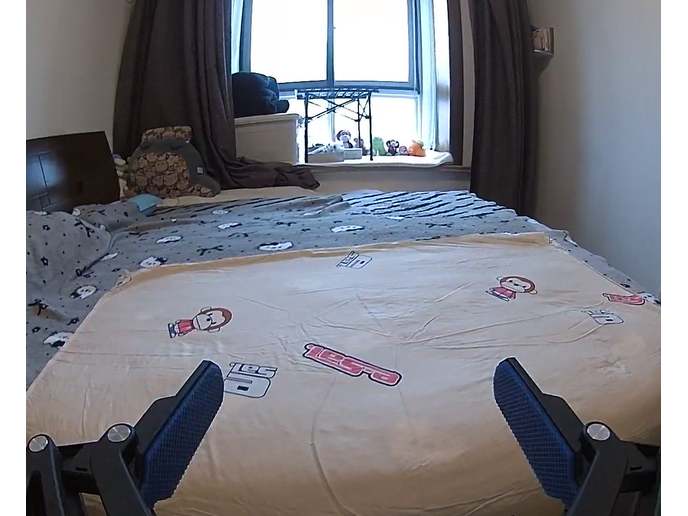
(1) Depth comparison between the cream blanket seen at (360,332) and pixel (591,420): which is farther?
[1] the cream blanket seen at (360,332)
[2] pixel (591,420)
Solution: [1]
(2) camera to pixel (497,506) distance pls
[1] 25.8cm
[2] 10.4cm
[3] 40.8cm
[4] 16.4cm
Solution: [1]
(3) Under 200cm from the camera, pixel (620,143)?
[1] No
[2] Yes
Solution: [2]
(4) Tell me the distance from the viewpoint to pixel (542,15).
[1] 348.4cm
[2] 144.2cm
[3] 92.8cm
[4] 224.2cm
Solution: [2]
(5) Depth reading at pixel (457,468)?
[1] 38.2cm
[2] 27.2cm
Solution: [2]
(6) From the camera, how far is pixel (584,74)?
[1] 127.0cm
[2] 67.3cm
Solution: [1]
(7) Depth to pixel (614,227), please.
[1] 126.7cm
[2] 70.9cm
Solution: [1]
